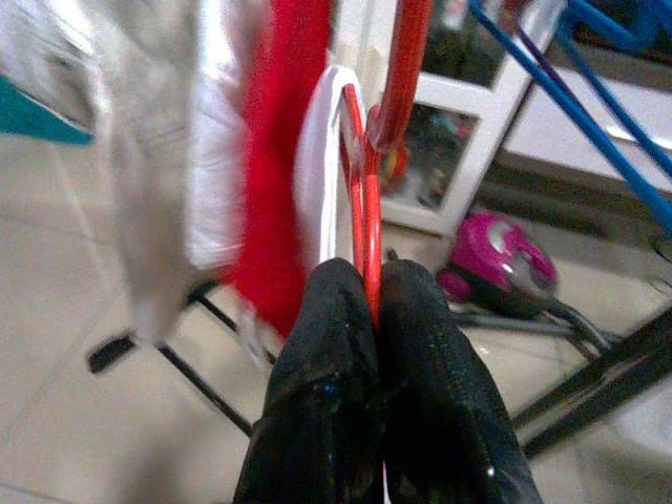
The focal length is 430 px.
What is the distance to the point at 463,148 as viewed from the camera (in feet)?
3.45

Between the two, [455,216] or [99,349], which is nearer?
[99,349]

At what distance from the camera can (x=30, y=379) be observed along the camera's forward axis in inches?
33.27

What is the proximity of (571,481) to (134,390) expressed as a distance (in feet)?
2.98

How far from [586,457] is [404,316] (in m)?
1.07

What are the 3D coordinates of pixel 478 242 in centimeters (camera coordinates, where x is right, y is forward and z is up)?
(36.2, 104.7, 1.3)

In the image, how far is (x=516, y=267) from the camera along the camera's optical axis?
1013mm

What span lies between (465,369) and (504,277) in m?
1.02

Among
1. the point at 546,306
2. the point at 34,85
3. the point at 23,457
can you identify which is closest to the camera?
the point at 34,85

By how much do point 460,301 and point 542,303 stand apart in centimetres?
19.3

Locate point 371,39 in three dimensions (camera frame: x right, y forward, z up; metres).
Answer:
(0.084, 0.906, 0.447)

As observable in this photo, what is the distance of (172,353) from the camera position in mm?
896

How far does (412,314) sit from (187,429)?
2.875ft

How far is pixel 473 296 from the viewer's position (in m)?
1.09

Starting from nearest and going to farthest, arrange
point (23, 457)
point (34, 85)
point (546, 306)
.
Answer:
1. point (34, 85)
2. point (23, 457)
3. point (546, 306)

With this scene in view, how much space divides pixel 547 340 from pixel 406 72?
1185mm

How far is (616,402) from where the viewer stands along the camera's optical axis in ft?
1.27

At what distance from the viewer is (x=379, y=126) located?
83mm

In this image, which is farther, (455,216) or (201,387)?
(455,216)

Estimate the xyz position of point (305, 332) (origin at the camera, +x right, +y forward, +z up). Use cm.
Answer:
(-0.4, 6.7, -1.3)

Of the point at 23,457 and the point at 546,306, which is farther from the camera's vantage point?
the point at 546,306

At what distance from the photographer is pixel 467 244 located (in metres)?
1.04

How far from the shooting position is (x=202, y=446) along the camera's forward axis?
0.81 metres
